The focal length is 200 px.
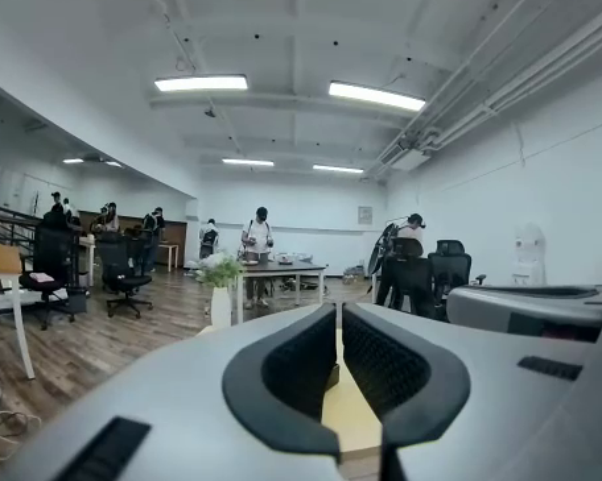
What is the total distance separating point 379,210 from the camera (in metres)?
5.534

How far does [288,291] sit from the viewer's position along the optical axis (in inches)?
168.46

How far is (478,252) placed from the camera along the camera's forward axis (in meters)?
2.264

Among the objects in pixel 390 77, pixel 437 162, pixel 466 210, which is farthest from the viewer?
pixel 437 162

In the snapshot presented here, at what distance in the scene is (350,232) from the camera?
18.231 feet

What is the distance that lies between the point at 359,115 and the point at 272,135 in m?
2.056

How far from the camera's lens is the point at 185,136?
13.924ft

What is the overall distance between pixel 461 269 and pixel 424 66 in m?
2.806

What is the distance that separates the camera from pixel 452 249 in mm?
1760

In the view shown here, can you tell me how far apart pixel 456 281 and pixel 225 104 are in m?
4.251

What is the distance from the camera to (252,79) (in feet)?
8.523

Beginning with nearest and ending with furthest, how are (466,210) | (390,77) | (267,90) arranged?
(390,77)
(466,210)
(267,90)

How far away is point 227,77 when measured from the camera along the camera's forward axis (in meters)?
1.715

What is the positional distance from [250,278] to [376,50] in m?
3.893

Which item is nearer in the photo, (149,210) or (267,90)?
(267,90)

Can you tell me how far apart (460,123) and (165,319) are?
15.332ft

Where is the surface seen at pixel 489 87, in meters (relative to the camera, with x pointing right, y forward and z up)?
(2.581, 1.529, 2.100)

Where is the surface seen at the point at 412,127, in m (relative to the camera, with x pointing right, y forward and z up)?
(2.049, 2.983, 2.110)

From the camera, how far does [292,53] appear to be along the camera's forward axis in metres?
2.055

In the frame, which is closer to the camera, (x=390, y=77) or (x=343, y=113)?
(x=390, y=77)

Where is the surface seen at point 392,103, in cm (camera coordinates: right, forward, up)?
(104.2, 184.7, 161.2)

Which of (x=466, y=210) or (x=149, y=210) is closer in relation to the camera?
(x=466, y=210)

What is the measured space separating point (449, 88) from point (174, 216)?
22.729ft
